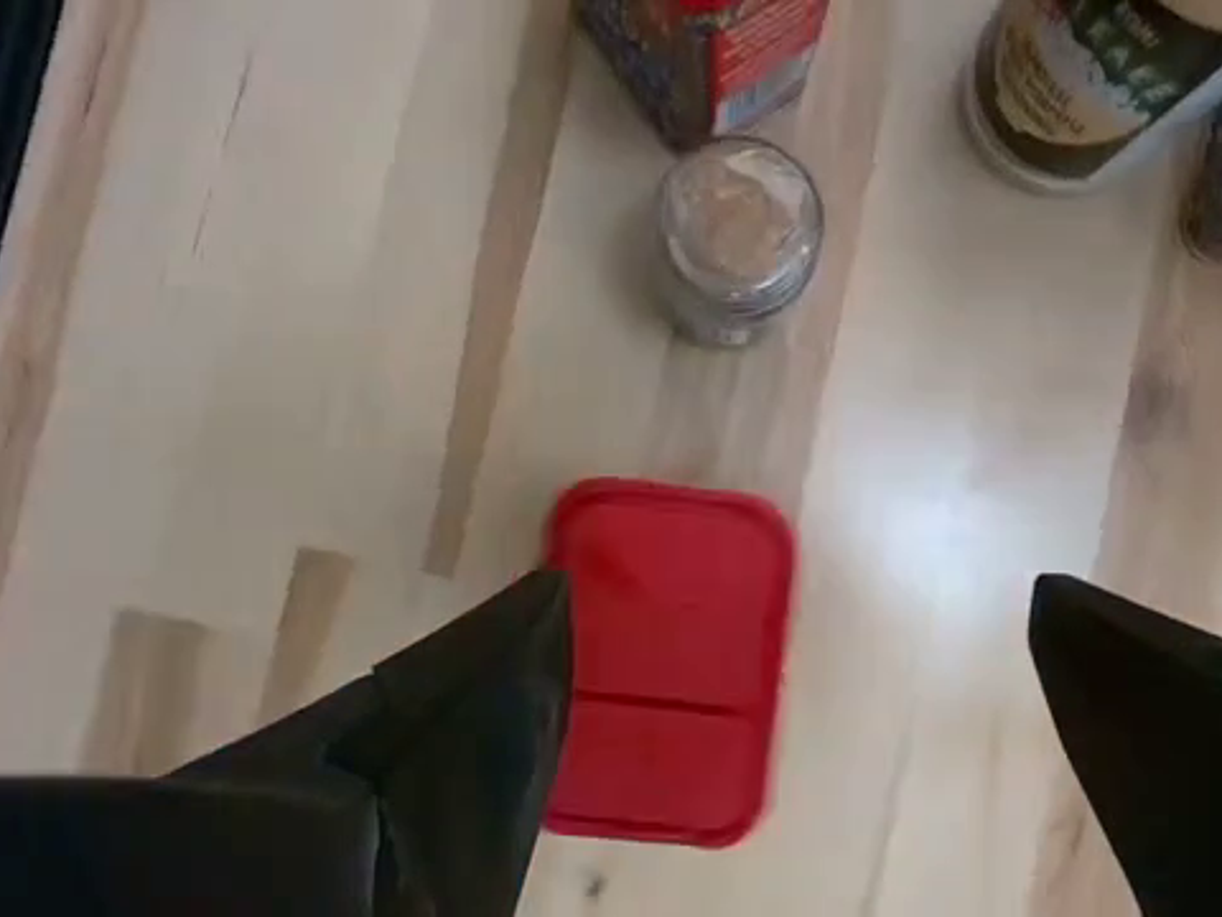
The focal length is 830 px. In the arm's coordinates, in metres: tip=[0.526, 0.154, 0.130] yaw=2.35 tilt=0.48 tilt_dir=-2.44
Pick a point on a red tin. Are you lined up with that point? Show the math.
Red tin: at (665, 655)
Spot straight below the gripper: (776, 590)
Offset right in the image ≈ -0.021 m
Offset up in the image ≈ -0.011 m
Image right, in the arm's axes = (cos(yaw), sin(yaw)) = (cos(2.35), sin(2.35)) = (-0.703, 0.711)
Image up, in the arm's axes = (-sin(yaw), cos(yaw)) = (-0.711, -0.703)
Move = offset right × image right + offset up × image up = -0.021 × (-0.703, 0.711) + (-0.011) × (-0.711, -0.703) = (0.023, -0.007) m
Target = tip + move = (0.526, 0.154) + (0.023, -0.007) = (0.549, 0.147) m
Distance to move = √(0.023² + (-0.007)²) = 0.024 m
Lined up (within 0.02 m)? 0.024 ≥ 0.02, so no
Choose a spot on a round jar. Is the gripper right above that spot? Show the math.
Round jar: at (1103, 75)
Spot straight below the gripper: (776, 590)
Offset right in the image ≈ 0.077 m
Offset up in the image ≈ 0.115 m
Image right, in the arm's axes = (cos(yaw), sin(yaw)) = (cos(2.35), sin(2.35)) = (-0.703, 0.711)
Image up, in the arm's axes = (-sin(yaw), cos(yaw)) = (-0.711, -0.703)
Move = offset right × image right + offset up × image up = 0.077 × (-0.703, 0.711) + 0.115 × (-0.711, -0.703) = (-0.136, -0.026) m
Target = tip + move = (0.526, 0.154) + (-0.136, -0.026) = (0.390, 0.128) m
Distance to move = √((-0.136)² + (-0.026)²) = 0.138 m
Lined up (within 0.02 m)? 0.138 ≥ 0.02, so no
